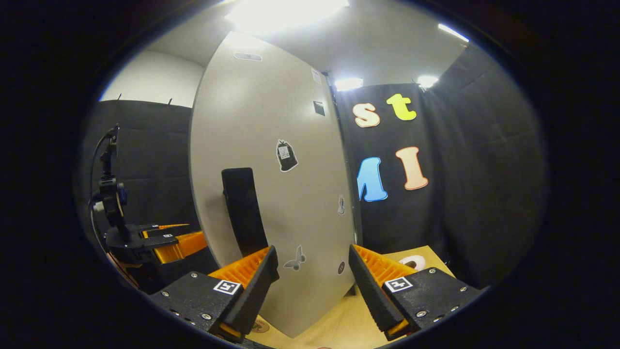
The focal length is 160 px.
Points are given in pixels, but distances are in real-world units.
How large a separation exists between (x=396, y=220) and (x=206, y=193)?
940 millimetres

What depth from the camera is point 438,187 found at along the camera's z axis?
72.1 centimetres

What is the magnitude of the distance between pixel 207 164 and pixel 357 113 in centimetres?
105.6

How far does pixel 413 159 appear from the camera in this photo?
2.625 ft

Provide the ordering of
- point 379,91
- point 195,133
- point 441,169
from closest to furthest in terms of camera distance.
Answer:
point 195,133 < point 441,169 < point 379,91

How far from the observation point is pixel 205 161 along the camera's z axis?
13.0cm

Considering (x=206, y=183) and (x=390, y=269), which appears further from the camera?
(x=206, y=183)

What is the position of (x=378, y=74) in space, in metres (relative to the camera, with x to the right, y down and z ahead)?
(0.573, -0.992, 0.937)

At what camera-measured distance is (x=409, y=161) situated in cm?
80.8

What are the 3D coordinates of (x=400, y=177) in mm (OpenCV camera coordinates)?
(537, -4, 815)

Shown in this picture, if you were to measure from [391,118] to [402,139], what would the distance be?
192 mm

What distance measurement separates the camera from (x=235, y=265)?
0.302 feet

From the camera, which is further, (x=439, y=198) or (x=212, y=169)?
(x=439, y=198)

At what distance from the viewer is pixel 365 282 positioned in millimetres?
84

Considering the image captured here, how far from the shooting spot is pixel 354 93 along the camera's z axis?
0.994m

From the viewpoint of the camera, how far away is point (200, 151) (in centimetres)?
12.6

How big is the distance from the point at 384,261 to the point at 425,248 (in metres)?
0.852
